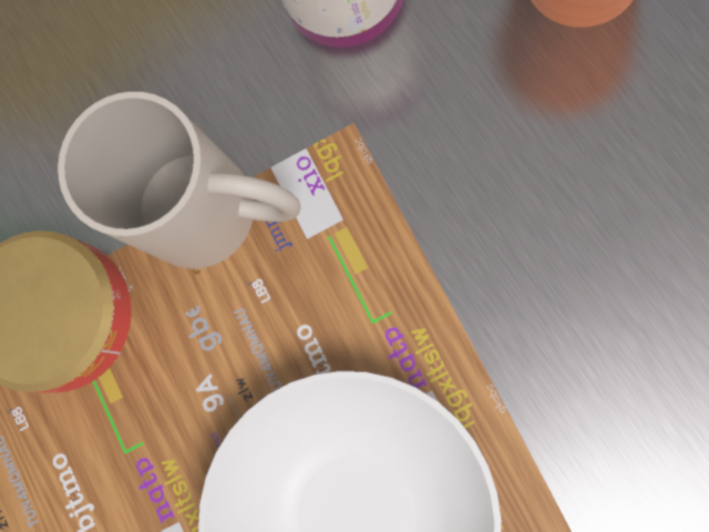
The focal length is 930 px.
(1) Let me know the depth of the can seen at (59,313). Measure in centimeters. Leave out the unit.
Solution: 48.1
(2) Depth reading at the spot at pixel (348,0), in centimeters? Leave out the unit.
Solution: 46.3
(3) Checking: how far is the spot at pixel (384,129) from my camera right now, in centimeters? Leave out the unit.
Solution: 51.0
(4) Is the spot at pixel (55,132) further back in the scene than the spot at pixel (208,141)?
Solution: yes
